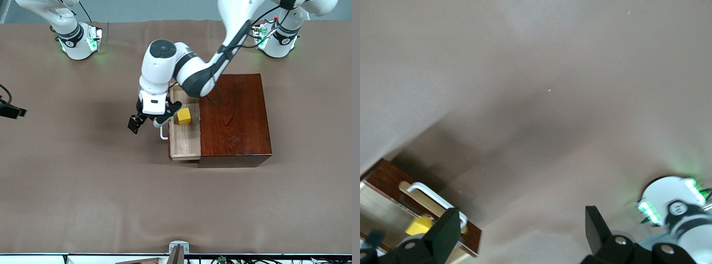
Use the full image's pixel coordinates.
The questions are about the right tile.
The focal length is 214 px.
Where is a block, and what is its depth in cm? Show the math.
Location: (419, 226)
Endpoints: (414, 235), (426, 216)
Span in the image = √((426 - 414)² + (235 - 216)²) = 22 px
Real span ≈ 5.4 cm
Distance = focal length × real span / span in the image = 214 × 5.4 / 22 = 52.5 cm
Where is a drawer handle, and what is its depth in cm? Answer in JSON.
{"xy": [426, 195], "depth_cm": 52.7}
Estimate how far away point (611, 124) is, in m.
0.593
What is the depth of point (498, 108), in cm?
56.8
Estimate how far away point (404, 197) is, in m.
0.476
